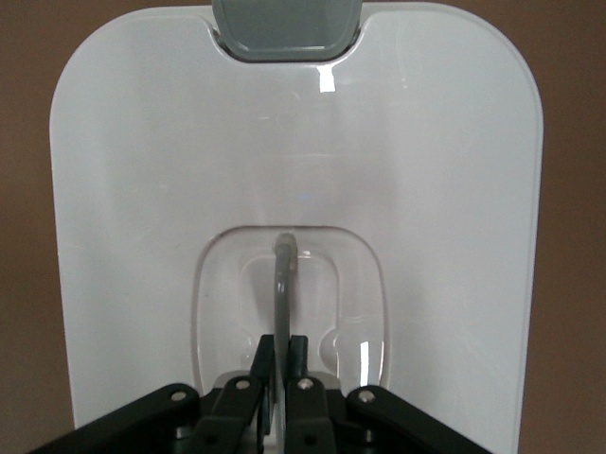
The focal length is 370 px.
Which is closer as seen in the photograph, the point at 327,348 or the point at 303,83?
the point at 303,83

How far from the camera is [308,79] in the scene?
156 mm

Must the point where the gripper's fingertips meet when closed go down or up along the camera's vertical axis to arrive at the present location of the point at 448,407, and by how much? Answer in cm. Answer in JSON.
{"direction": "down", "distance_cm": 2.3}

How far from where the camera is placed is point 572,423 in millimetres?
394

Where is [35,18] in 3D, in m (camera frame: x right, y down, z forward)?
(-0.273, -0.215, 0.369)

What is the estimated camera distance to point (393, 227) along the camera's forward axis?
16.6 centimetres

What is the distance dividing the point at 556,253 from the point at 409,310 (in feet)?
0.94

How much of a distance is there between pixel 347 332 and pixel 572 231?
1.034 feet

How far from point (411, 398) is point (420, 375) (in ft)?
0.05

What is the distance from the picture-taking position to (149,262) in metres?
0.17

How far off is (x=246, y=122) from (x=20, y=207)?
374 mm

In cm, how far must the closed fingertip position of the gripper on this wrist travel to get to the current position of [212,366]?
4.1

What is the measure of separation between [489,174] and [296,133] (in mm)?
86

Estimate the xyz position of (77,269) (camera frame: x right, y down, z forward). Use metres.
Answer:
(-0.110, 0.018, 0.176)

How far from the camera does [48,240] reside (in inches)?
15.86

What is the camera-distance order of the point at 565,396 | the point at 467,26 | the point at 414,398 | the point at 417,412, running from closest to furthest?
the point at 417,412
the point at 467,26
the point at 414,398
the point at 565,396

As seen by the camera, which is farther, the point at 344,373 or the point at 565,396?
the point at 565,396

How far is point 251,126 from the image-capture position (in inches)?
6.36

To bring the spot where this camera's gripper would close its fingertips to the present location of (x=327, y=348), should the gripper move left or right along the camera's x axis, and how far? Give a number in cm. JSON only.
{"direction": "right", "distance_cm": 2.1}

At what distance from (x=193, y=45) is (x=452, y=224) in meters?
0.14

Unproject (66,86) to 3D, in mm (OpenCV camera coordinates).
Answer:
(-109, -66, 165)

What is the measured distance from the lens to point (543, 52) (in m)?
0.34

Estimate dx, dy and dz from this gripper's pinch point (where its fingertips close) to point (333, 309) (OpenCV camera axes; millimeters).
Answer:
(24, -25, 10)

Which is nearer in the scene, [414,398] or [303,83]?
[303,83]

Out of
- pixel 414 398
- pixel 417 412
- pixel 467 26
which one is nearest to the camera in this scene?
pixel 417 412

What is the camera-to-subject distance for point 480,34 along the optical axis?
0.15 m

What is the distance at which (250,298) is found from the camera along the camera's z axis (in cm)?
17.6
